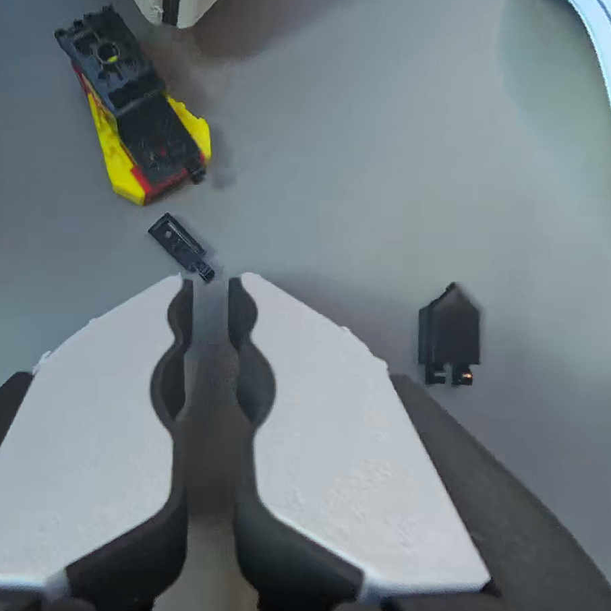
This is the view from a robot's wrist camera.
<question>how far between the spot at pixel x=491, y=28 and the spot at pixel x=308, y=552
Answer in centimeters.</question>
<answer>Roughly 18 cm.</answer>
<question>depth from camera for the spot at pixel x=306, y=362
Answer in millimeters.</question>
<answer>Roughly 99 mm.</answer>
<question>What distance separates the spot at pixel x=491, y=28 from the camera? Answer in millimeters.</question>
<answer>Roughly 186 mm.</answer>
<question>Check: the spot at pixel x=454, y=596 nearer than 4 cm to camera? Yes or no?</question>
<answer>No.</answer>
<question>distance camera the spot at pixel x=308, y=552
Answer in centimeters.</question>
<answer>Roughly 7 cm.</answer>
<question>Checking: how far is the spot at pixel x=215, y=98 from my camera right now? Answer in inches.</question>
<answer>Roughly 6 in.</answer>
